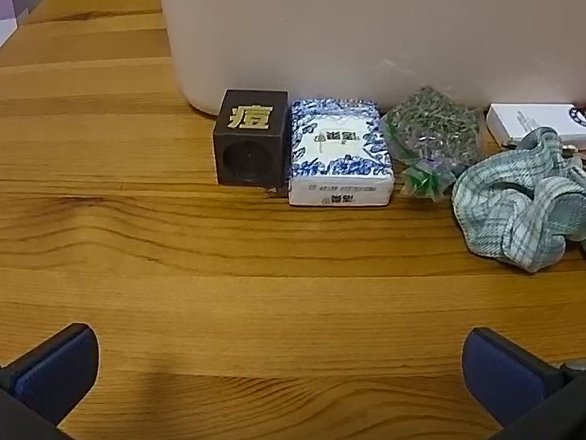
<question>Report the vector from the camera to the blue-and-white packet as three numbers in cm, with axes x right, y up, z backward.</question>
<answer>(2.6, 1.6, -25.6)</answer>
